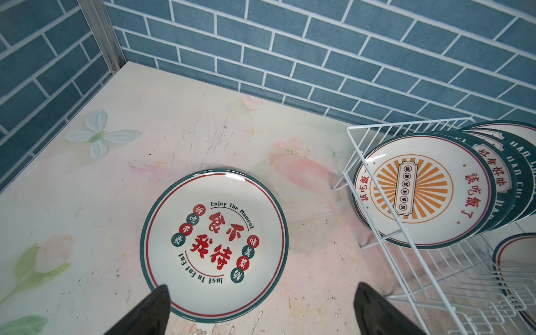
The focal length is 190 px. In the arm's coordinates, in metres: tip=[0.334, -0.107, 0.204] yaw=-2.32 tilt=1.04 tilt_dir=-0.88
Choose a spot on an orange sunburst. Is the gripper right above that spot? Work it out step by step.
Orange sunburst: at (420, 188)
Where the gripper would land: (229, 303)
Error right in the image ≈ 0.303 m
Error up in the image ≈ 0.152 m
Image right, in the arm's axes = (cos(yaw), sin(yaw)) = (cos(-2.32), sin(-2.32)) = (-0.681, -0.732)
Image up, in the arm's axes = (-sin(yaw), cos(yaw)) = (0.732, -0.681)
Move = error right × image right + error up × image up = 0.303 × (-0.681, -0.732) + 0.152 × (0.732, -0.681) = (-0.095, -0.325) m
Target = tip + move = (0.334, -0.107) + (-0.095, -0.325) = (0.239, -0.432) m
Length of the move = √((-0.095)² + (-0.325)²) = 0.339 m
Lined up (within 0.02 m)? 0.339 ≥ 0.02, so no
